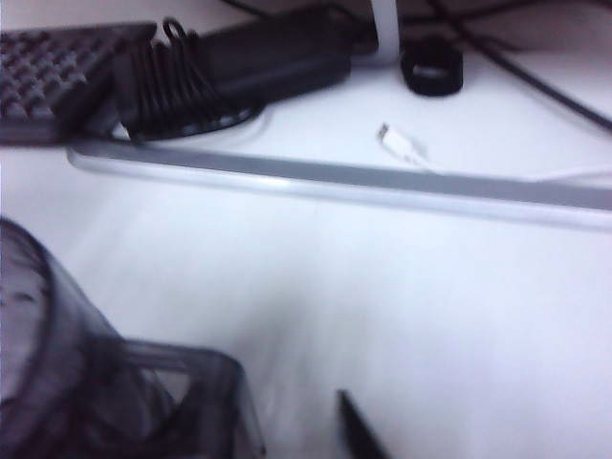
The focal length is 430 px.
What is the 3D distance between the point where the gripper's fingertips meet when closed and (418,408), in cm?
7.5

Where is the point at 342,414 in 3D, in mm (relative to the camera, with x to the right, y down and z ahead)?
(11, 65, 152)

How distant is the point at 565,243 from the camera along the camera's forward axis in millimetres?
188

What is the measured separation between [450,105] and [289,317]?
0.546 feet

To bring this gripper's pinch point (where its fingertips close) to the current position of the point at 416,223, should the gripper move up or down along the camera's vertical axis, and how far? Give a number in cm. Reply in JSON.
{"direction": "up", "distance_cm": 3.9}

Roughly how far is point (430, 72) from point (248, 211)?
0.144 metres

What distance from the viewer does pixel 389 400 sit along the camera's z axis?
15.4 centimetres

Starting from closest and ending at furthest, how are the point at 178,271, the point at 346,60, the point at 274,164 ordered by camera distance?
the point at 178,271 < the point at 274,164 < the point at 346,60

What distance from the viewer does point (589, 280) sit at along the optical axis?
0.572 feet

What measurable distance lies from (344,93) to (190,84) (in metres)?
0.098

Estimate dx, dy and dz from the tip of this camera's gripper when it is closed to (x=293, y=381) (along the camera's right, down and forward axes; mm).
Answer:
(2, 20, 67)

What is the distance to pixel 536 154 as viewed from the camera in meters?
0.225

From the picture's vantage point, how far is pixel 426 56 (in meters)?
0.274

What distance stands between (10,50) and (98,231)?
0.673 ft

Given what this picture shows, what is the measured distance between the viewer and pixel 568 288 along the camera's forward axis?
17.3 centimetres

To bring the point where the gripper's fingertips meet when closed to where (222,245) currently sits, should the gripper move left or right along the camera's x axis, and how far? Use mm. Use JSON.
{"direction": "left", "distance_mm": 35}

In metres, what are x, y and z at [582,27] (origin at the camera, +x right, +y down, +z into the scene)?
(0.187, -0.138, 0.299)

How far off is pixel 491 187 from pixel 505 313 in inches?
2.55

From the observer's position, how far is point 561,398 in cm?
14.6

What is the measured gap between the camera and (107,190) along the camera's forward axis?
0.827 ft

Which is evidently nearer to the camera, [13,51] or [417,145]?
[417,145]

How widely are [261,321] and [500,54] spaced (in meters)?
0.223

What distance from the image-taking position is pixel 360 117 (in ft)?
0.877

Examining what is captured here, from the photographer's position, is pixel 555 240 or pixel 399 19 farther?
pixel 399 19

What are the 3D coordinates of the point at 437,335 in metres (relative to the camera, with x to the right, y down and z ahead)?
(0.048, 0.041, 0.167)

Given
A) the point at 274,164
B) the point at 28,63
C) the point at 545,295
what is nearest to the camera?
the point at 545,295
